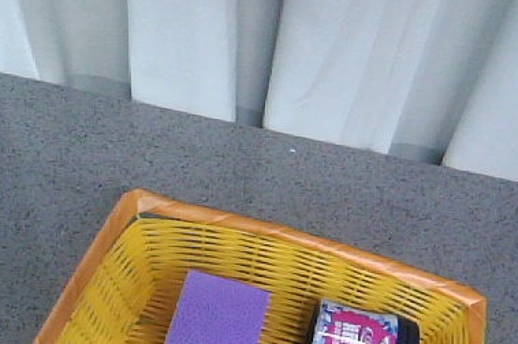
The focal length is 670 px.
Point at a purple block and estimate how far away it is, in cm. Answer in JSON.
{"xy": [215, 332], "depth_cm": 44.9}
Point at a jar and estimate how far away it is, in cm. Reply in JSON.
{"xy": [372, 343], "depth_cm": 48.6}
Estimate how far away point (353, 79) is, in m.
0.590
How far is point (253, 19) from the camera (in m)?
0.588
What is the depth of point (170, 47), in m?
0.595
